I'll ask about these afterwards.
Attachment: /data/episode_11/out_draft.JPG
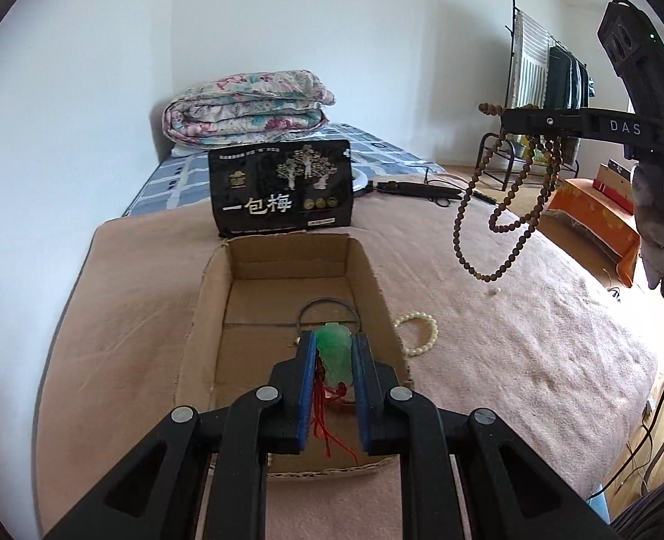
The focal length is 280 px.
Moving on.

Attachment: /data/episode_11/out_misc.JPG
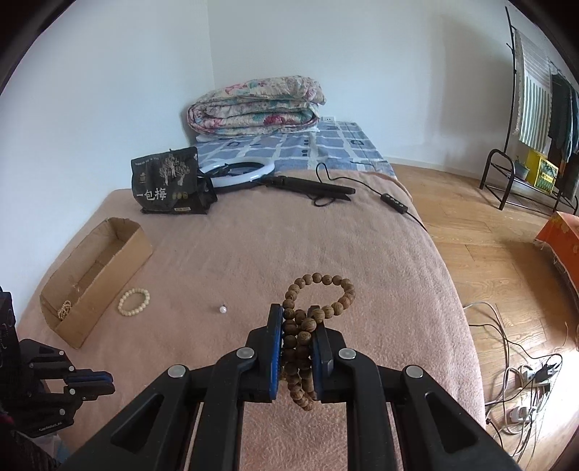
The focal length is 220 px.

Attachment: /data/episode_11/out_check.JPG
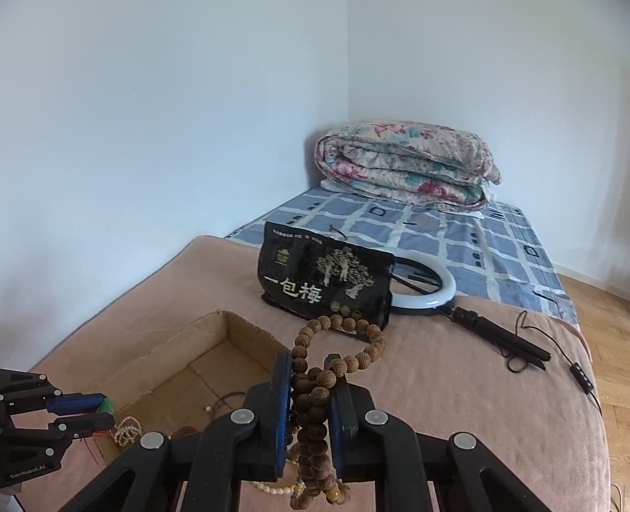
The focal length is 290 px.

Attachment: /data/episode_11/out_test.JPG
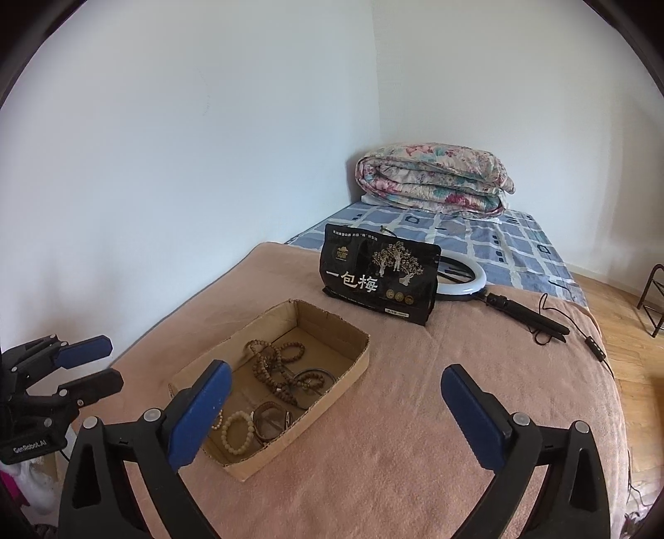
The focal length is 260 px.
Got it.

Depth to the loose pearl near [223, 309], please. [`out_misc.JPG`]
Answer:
~27 cm
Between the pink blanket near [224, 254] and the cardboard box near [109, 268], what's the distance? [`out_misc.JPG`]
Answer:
~21 cm
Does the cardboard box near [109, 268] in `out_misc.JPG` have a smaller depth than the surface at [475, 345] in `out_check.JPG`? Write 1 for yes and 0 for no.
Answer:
1
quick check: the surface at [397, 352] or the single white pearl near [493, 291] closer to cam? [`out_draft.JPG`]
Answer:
the surface at [397, 352]
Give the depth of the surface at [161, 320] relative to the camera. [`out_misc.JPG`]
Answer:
~27 cm
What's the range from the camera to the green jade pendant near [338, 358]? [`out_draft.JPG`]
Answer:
~12 cm
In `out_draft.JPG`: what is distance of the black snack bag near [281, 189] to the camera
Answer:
~43 cm
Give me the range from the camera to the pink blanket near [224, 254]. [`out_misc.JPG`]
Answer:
~36 cm
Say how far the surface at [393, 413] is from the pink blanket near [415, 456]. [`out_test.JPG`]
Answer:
~7 cm
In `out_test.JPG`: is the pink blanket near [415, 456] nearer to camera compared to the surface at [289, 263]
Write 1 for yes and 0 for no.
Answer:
1
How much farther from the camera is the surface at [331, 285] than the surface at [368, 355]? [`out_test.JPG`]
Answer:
~19 cm
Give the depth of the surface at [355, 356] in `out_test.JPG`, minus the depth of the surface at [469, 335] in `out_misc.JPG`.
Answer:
16 cm
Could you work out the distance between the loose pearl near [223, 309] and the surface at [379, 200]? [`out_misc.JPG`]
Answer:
~39 cm
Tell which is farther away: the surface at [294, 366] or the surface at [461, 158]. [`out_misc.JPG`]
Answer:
the surface at [461, 158]
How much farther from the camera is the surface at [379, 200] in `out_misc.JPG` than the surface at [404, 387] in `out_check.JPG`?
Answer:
10 cm
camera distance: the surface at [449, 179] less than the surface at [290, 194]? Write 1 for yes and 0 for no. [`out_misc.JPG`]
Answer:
0
